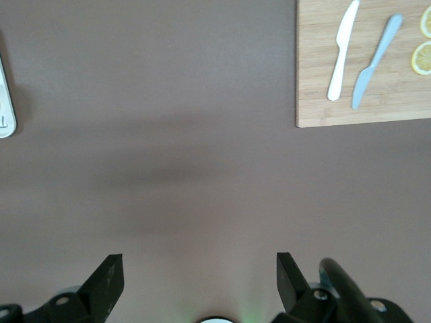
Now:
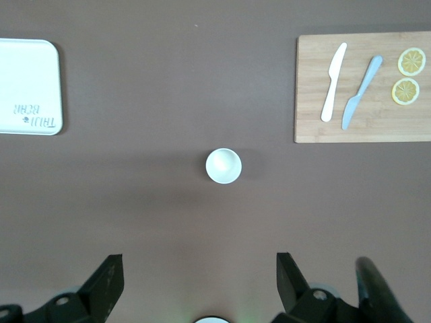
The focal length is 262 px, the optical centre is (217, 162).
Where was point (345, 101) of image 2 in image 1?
[355, 74]
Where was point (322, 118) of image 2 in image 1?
[329, 97]
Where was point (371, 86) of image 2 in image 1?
[387, 54]
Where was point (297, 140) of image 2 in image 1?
[299, 125]
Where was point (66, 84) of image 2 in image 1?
[11, 72]
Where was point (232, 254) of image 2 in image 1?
[231, 254]
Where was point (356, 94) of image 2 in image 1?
[369, 65]
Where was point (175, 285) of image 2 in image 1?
[171, 290]
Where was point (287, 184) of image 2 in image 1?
[290, 174]
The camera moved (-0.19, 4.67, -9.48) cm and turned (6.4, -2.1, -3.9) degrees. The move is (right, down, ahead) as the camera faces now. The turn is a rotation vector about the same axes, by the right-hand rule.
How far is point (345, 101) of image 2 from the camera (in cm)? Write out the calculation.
Same point in image 1: (355, 74)
Lens distortion: small
With the camera's turn undone = (355, 74) rotated by (-6.4, 2.1, 3.9) degrees = (368, 114)
Shift in x = 368 - 345 = 23 px
Pixels from centre = 368 - 217 = 151 px
Depth = (focal length · move right - pixels from centre · move ahead) / shift = (262 · (-0.19) - 151 · (-9.48)) / 23 = (-49.78 - (-1431.48)) / 23 = 1381.7 / 23 = 60.1 cm
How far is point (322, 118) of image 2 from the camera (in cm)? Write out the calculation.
Same point in image 1: (329, 97)
Lens distortion: small
With the camera's turn undone = (329, 97) rotated by (-6.4, 2.1, 3.9) degrees = (341, 135)
Shift in x = 341 - 322 = 19 px
Pixels from centre = 341 - 217 = 124 px
Depth = (focal length · move right - pixels from centre · move ahead) / shift = (262 · (-0.19) - 124 · (-9.48)) / 19 = (-49.78 - (-1175.52)) / 19 = 1125.74 / 19 = 59.2 cm
